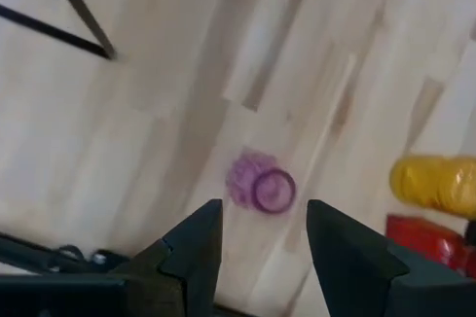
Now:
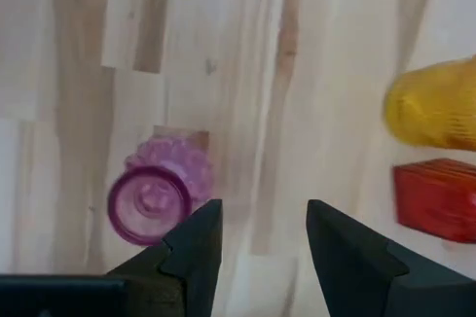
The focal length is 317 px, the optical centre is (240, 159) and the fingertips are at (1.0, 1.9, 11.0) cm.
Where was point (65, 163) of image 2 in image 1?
[177, 155]
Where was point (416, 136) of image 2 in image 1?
[409, 197]
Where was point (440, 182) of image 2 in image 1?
[418, 229]
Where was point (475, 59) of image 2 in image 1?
[453, 159]
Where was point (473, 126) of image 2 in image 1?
[447, 197]
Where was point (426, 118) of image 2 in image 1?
[419, 187]
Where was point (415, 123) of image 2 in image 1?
[410, 189]
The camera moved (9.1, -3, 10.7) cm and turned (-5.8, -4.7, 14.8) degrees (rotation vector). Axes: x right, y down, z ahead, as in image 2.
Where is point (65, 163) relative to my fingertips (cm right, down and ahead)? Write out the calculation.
Same point in image 1: (177, 155)
Lens distortion: small
Without the rotation = (177, 155) rotated by (5.8, 4.7, -14.8) degrees = (200, 136)
Shift in x = 200 - 65 = 135 px
Pixels from centre = 200 - 240 = -40 px
Depth = (focal length × move right - pixels from centre × move ahead) / shift = (317 × 9.1 - (-40) × 10.7) / 135 = (2884.7 - (-428)) / 135 = 3312.7 / 135 = 24.5 cm
Right of the camera = (x - centre x) × depth / focal length = (65 - 240) × 24.5 / 317 = -13.5 cm
Down from the camera = (y - centre y) × depth / focal length = (163 - 159) × 24.5 / 317 = 0.3 cm
Offset = (right, down, depth) - fingertips = (-13.5, 0.3, 24.5) - (1.0, 1.9, 11.0) = (-14.5, -1.6, 13.5) cm
Would the fingertips close on that exact spot? no
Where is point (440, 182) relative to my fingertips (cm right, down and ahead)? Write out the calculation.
Same point in image 1: (418, 229)
Lens distortion: small
Without the rotation = (418, 229) rotated by (5.8, 4.7, -14.8) degrees = (460, 146)
Shift in y = 146 - 182 = -36 px
Pixels from centre = 146 - 159 = -13 px
Depth = (focal length × move down - pixels from centre × move ahead) / shift = (317 × (-3) - (-13) × 10.7) / (-36) = (-951 - (-139.1)) / (-36) = -811.9 / (-36) = 22.6 cm
Right of the camera ≈ 14.4 cm
Down from the camera ≈ 1.7 cm
Offset = (right, down, depth) - fingertips = (14.4, 1.7, 22.6) - (1.0, 1.9, 11.0) = (13.4, -0.2, 11.6) cm
Would the fingertips close on that exact spot? no
